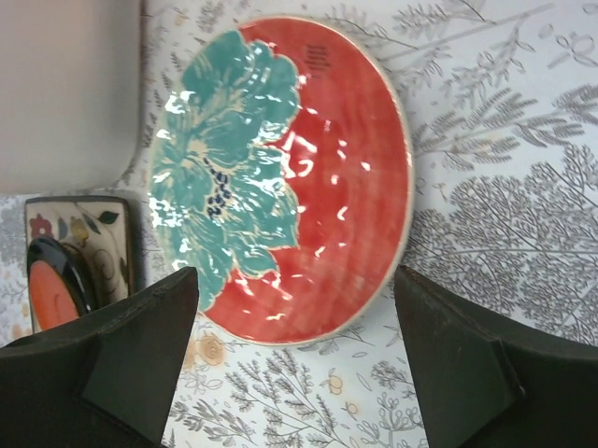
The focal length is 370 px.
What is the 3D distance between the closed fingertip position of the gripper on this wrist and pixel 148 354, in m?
0.065

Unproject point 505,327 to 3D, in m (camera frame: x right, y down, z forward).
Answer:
(0.048, 0.023, 0.085)

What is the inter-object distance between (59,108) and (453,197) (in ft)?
0.901

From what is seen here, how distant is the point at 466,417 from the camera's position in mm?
86

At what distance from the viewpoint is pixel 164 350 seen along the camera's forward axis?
0.113 meters

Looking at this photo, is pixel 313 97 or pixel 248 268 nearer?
pixel 313 97

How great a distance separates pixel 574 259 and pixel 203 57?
0.851 ft

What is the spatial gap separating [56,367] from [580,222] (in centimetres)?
21.4

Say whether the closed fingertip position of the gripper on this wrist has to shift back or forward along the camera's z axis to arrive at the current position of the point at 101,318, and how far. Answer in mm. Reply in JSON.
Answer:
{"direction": "back", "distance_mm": 58}

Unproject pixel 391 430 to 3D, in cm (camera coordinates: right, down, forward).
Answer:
(6.0, 13.2, 23.7)

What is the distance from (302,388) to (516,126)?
0.723 feet

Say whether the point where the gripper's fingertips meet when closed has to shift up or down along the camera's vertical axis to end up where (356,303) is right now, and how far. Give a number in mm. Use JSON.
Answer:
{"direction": "down", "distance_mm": 25}

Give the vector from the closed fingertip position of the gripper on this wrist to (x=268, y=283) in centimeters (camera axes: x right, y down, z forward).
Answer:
(-2.0, 2.0, 11.3)

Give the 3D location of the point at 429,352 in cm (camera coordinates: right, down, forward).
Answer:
(3.9, 3.8, 11.0)

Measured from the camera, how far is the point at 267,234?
0.263 meters

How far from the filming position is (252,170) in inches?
10.42

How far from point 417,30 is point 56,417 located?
9.20 inches

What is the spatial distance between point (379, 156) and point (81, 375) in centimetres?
17.5

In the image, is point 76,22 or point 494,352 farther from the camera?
point 76,22

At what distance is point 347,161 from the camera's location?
0.729ft

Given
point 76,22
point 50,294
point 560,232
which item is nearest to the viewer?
point 560,232

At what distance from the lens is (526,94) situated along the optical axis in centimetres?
18.4

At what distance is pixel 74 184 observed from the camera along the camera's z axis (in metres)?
0.316

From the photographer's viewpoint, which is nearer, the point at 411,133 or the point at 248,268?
the point at 411,133

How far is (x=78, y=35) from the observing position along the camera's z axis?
265mm

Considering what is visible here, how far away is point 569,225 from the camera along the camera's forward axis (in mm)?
179

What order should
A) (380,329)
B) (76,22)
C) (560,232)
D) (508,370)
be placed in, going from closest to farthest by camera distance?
(508,370)
(560,232)
(380,329)
(76,22)
